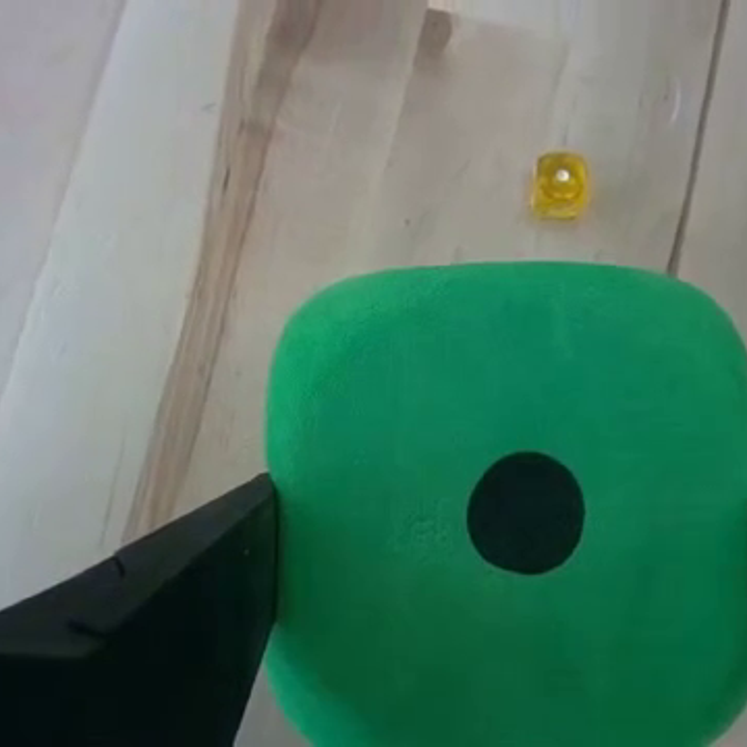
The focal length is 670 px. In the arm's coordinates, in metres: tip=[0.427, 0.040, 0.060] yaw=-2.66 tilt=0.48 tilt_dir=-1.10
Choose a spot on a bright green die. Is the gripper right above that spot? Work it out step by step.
Bright green die: pixel (513, 517)
Going straight down, the gripper lands at: (518, 496)
Gap right in the picture ≈ -0.001 m
Gap up in the picture ≈ -0.003 m
Picture right, in the arm's axes = (cos(yaw), sin(yaw)) = (cos(-2.66), sin(-2.66)) = (-0.886, -0.463)
Picture up, in the arm's axes = (-sin(yaw), cos(yaw)) = (0.463, -0.886)
Move = gap right · picture right + gap up · picture up = -0.001 · (-0.886, -0.463) + (-0.003) · (0.463, -0.886) = (-0.001, 0.003) m
Goal = tip + move = (0.427, 0.040) + (-0.001, 0.003) = (0.426, 0.043) m
Distance to move = √((-0.001)² + 0.003²) = 0.003 m
Lined up (within 0.02 m)? 0.003 < 0.02, so yes
